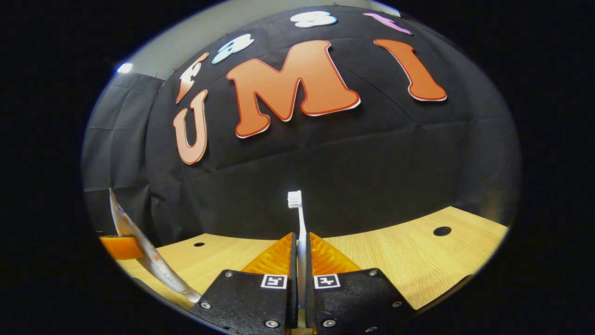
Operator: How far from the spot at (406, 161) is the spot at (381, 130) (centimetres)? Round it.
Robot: Roughly 11 centimetres in a straight line.
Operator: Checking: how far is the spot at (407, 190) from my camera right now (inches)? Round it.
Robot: About 13 inches from the camera.
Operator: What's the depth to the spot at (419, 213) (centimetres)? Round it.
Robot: It's about 31 centimetres away.
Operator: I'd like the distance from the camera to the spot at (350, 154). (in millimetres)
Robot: The depth is 343 millimetres.
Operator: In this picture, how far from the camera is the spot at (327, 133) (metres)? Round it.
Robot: I'd say 0.35 metres.
